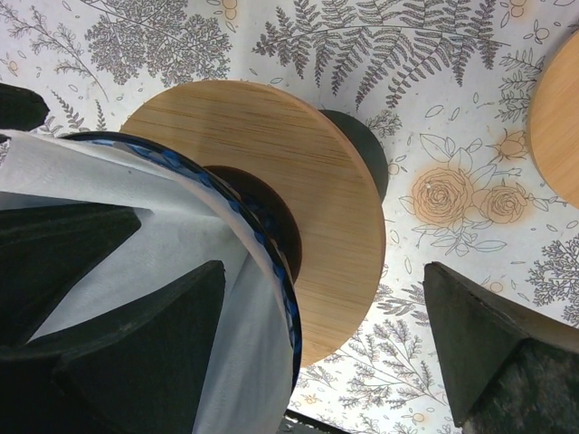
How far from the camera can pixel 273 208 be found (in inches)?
5.57

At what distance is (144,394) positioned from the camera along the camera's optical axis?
8.7 cm

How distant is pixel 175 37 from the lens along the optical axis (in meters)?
0.290

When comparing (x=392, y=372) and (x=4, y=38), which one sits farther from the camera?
(x=4, y=38)

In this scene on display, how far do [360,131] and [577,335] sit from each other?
7.97 inches

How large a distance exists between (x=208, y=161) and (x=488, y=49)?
0.187 m

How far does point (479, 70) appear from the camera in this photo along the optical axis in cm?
23.0

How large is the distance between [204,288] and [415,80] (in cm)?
19.4

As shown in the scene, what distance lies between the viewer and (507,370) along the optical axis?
0.250ft

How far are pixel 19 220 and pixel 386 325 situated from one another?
26.1 cm

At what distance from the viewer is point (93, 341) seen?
0.076 meters

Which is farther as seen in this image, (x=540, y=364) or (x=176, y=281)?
(x=176, y=281)

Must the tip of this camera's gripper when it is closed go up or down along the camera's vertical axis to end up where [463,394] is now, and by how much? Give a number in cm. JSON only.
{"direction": "down", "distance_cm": 2.8}

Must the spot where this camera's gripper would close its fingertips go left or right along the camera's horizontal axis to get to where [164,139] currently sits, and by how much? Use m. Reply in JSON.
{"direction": "left", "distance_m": 0.060}

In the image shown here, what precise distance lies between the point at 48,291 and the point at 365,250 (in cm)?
10.0

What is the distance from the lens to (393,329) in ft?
0.994

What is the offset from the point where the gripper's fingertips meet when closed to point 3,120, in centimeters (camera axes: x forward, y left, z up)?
(0.1, 11.6, 5.5)

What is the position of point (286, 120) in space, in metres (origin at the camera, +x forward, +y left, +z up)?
(0.132, 0.001, 0.032)

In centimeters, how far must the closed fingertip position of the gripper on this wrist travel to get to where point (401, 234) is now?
14.6

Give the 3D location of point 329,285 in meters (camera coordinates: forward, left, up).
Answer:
(0.145, -0.015, -0.025)

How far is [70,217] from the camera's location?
0.112 meters

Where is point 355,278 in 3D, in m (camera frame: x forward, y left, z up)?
(0.141, -0.024, -0.022)

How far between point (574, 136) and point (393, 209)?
4.63 inches

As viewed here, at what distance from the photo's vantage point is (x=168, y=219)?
0.439 feet

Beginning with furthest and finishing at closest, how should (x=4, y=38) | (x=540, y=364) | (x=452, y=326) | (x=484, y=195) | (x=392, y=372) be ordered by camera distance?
(x=4, y=38) > (x=392, y=372) > (x=484, y=195) > (x=452, y=326) > (x=540, y=364)

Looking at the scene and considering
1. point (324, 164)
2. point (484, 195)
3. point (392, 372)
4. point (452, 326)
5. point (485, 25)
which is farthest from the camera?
point (392, 372)

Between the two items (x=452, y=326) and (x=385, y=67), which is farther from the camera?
(x=385, y=67)
